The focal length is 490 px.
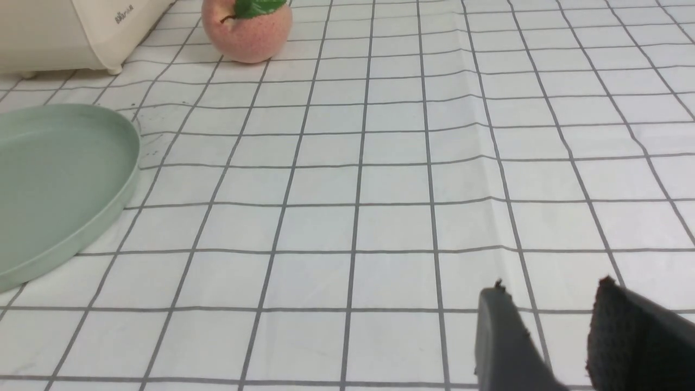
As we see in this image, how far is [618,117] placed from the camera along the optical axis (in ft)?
1.141

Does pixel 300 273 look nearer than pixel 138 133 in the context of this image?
Yes

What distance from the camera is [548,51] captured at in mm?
419

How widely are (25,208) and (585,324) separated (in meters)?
0.345

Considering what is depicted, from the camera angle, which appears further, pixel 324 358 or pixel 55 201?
pixel 55 201

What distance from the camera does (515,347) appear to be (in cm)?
8.7

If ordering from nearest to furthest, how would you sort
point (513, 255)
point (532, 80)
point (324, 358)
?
point (324, 358) < point (513, 255) < point (532, 80)

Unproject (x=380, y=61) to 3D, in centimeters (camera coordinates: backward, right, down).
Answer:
(-42.4, 2.0, -12.3)

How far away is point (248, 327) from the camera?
0.251m

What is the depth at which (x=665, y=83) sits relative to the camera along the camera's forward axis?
0.372m

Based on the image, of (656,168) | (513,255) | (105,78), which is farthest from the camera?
(105,78)

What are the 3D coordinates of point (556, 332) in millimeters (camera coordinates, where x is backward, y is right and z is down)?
(-233, 93, 60)

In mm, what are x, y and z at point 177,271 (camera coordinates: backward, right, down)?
(-283, -103, 38)

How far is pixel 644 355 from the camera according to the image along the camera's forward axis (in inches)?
3.40

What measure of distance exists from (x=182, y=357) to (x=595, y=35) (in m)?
0.412

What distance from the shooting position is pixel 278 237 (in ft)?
0.967

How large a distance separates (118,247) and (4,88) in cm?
28.6

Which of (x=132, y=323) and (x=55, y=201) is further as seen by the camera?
(x=55, y=201)

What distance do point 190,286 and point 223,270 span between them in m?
0.019

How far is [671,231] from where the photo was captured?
0.888 ft

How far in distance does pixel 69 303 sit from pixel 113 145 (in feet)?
0.456

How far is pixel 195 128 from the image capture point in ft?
1.270

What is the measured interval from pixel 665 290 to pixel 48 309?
1.062ft
